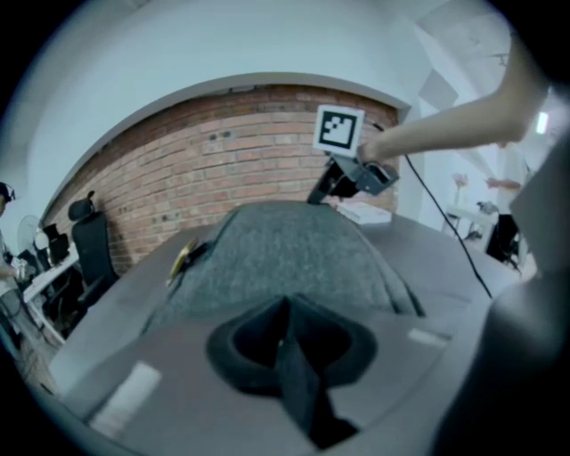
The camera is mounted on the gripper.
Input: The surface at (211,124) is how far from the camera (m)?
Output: It's about 0.504 m away.
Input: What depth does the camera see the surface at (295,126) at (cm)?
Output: About 56.5 cm from the camera.
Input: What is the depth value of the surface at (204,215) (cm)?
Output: I'd estimate 65.2 cm.
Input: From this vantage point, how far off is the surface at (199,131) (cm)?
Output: 50.5 cm or so.
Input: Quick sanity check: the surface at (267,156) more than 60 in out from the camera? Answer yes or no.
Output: No.
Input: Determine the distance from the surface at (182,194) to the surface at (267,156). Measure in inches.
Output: I get 19.4 in.
